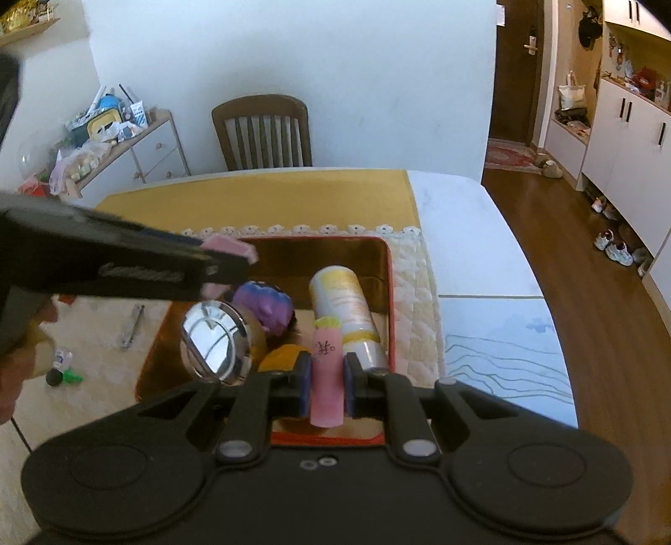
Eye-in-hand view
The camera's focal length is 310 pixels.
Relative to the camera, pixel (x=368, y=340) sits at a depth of 8.4 inches.
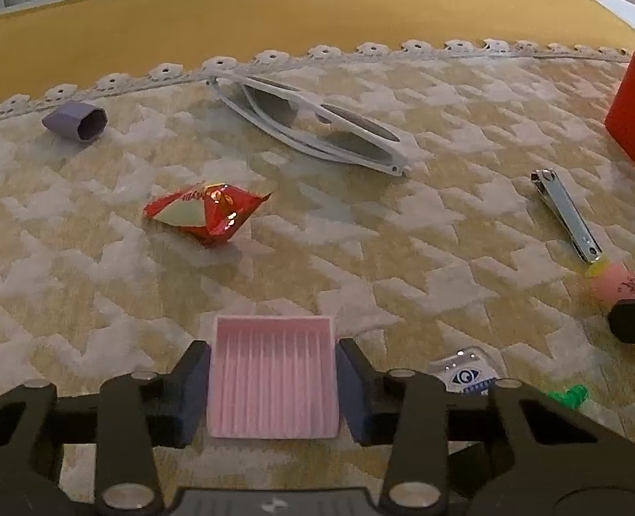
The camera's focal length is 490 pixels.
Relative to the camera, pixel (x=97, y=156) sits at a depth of 9.0 inches.
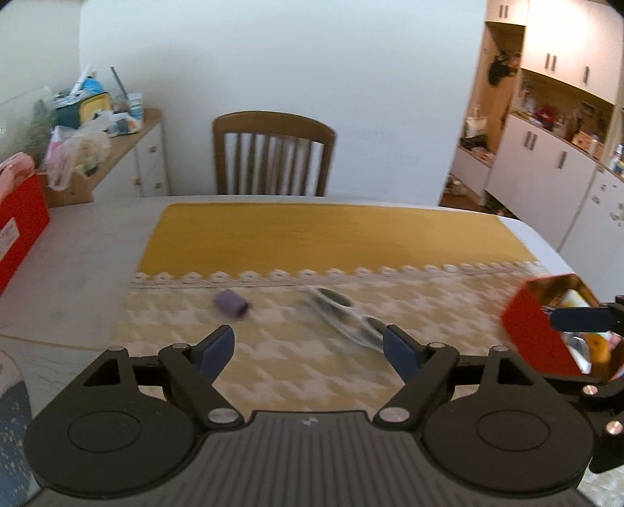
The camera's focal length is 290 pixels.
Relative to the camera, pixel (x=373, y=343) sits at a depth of 10.8 inches.
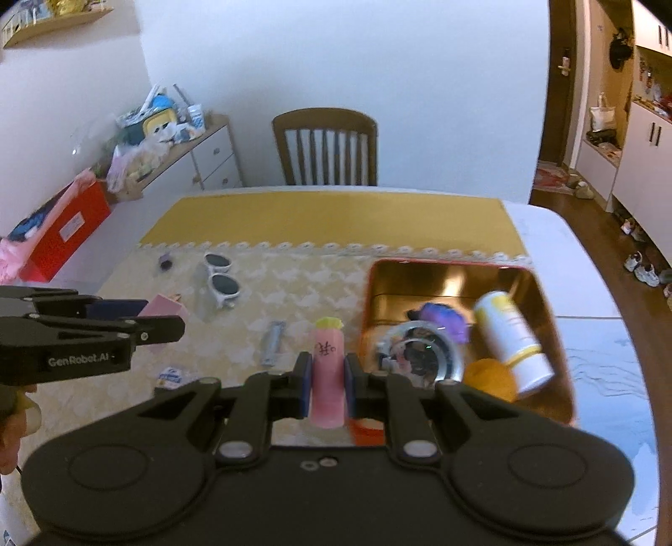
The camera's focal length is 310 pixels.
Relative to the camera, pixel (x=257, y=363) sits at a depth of 12.3 inches.
